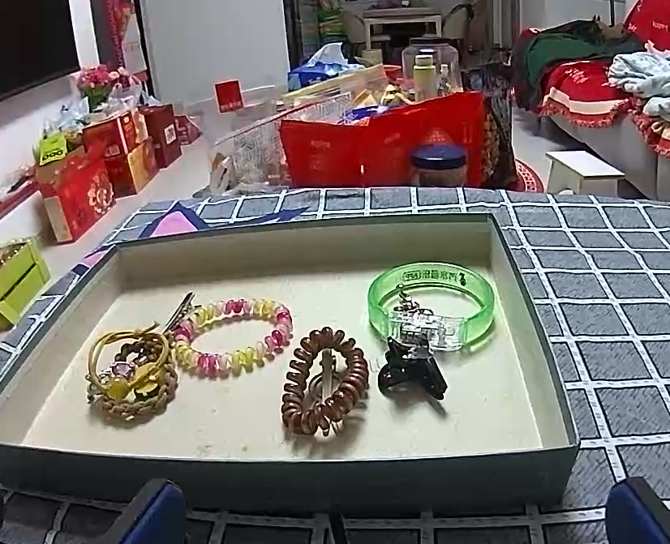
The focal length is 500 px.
sensor-to-pixel (62,472) distance - 192 mm
range to pixel (566,256) - 344 mm
pixel (195,487) range from camera - 183 mm
camera range to pixel (516,358) - 253 mm
